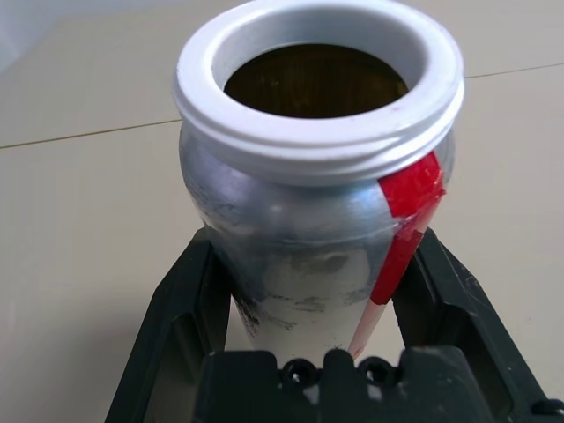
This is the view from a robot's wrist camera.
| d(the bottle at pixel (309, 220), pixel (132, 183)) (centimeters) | 26.2 |
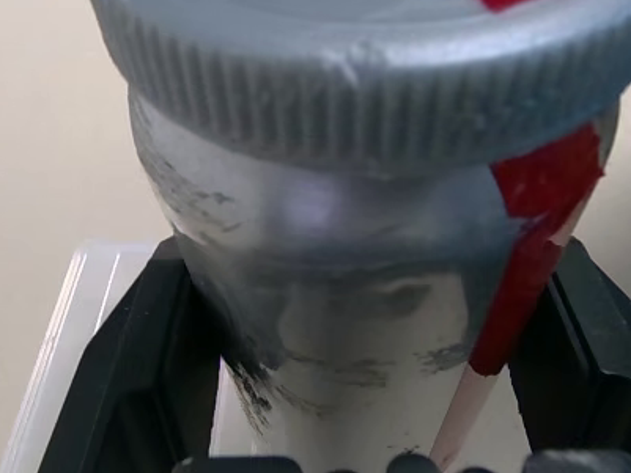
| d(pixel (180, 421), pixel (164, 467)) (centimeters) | 0.7 |
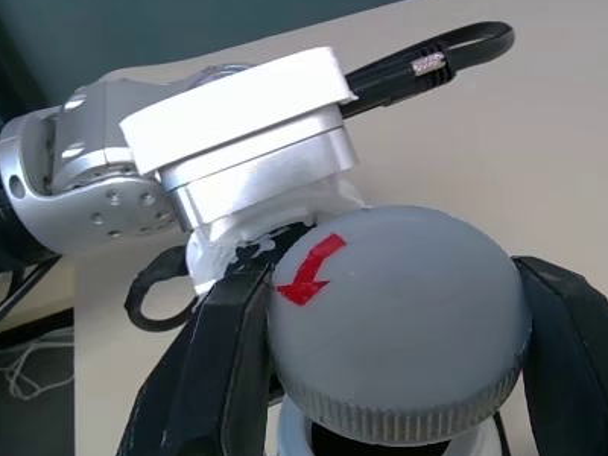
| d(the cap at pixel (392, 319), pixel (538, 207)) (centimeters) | 34.9 |
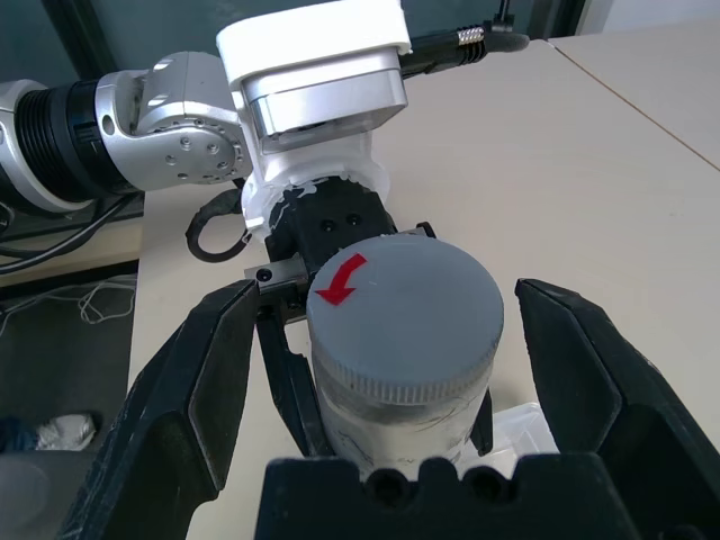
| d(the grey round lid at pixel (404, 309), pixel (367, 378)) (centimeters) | 2.1 |
